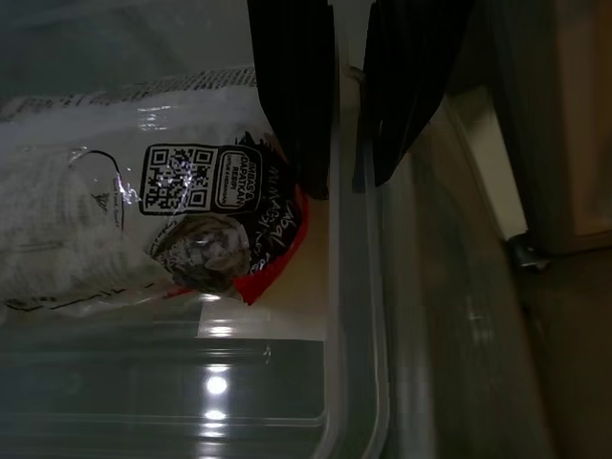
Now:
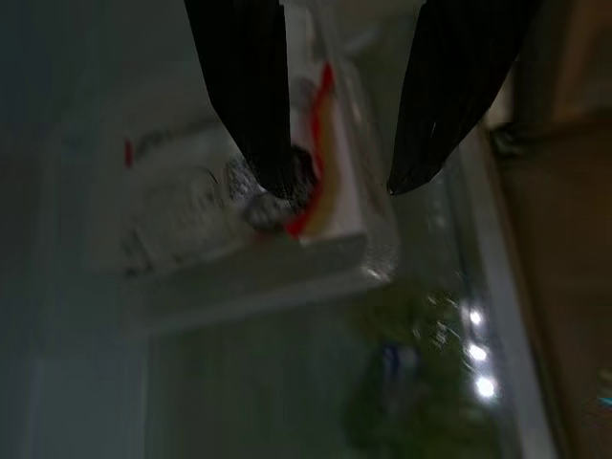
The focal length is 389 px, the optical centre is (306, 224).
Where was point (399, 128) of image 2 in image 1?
on the gripper
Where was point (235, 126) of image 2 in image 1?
on the gripper
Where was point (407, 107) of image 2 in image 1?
on the gripper
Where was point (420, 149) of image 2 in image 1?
on the gripper
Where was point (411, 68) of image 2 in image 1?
on the gripper
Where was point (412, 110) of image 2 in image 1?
on the gripper
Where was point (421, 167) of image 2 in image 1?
on the gripper
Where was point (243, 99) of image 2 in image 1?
on the gripper
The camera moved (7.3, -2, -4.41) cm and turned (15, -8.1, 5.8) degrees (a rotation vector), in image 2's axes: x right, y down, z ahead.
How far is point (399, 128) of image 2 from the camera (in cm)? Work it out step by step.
In image 1: it moves with the camera, so can't triangulate
Estimated depth ≈ 9.5 cm
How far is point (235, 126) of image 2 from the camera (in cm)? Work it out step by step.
In image 1: it moves with the camera, so can't triangulate
Estimated depth ≈ 8.3 cm
